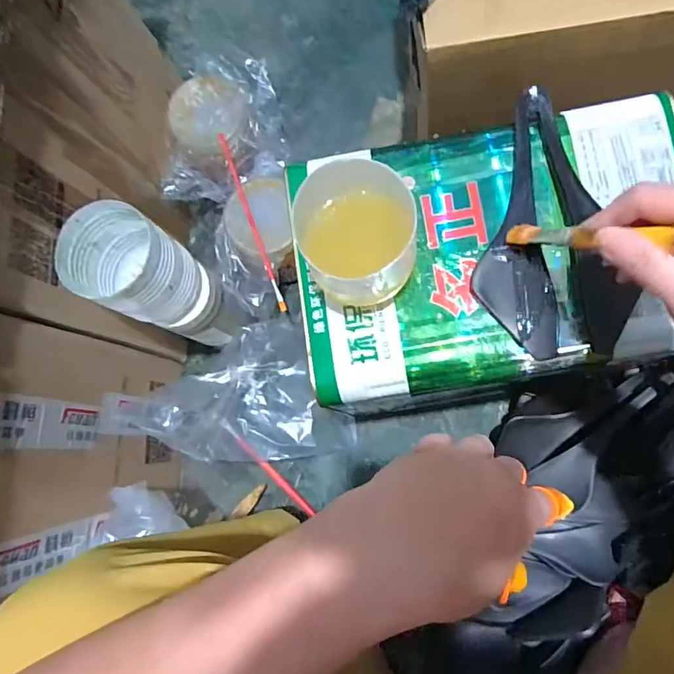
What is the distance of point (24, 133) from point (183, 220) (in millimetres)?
272

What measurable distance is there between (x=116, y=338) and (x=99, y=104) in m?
0.253

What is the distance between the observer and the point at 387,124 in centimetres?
71.3

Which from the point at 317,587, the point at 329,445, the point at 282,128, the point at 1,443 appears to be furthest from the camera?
the point at 282,128

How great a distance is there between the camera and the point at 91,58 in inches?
22.22

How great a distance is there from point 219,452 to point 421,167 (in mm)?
380

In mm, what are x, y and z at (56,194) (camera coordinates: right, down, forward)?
(-261, -132, 505)

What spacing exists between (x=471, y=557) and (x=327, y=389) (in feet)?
0.799

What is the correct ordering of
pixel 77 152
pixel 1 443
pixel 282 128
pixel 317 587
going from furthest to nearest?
pixel 282 128, pixel 77 152, pixel 1 443, pixel 317 587

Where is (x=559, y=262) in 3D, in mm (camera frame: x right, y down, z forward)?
(193, -62, 400)

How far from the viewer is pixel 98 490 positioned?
521 millimetres

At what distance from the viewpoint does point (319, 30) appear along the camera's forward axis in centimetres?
78.4

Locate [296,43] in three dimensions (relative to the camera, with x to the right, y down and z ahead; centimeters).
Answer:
(-5.3, -44.1, 78.2)

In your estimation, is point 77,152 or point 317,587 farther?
point 77,152

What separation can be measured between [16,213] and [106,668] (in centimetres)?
39.4

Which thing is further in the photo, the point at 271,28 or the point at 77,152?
the point at 271,28

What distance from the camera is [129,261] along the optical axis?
0.553 metres

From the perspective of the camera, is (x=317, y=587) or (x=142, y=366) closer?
(x=317, y=587)

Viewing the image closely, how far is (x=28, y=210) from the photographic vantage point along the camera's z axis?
466mm

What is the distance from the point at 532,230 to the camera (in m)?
0.369

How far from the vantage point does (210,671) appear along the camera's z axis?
167 millimetres

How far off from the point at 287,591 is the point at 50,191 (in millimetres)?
462

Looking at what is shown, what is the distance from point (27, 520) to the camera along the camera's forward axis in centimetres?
43.2
